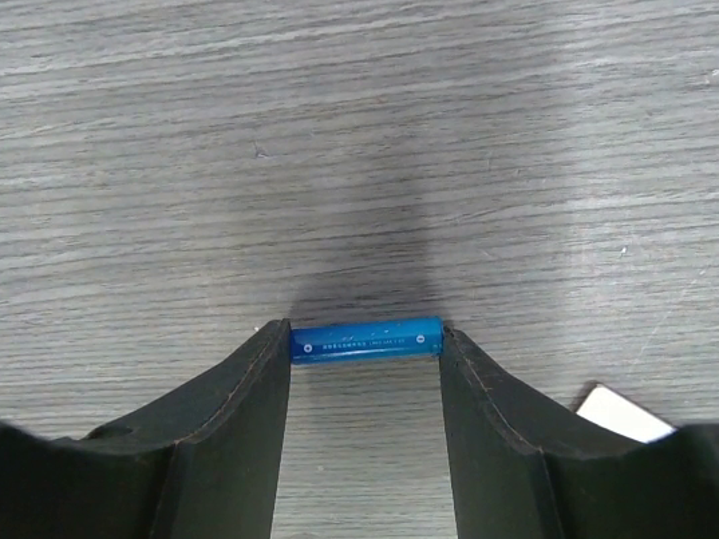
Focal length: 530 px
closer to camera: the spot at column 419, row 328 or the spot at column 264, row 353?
The spot at column 264, row 353.

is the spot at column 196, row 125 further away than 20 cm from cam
No.

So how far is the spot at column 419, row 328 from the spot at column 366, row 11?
Around 8.5 cm.

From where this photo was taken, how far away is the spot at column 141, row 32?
Around 14.3 cm.

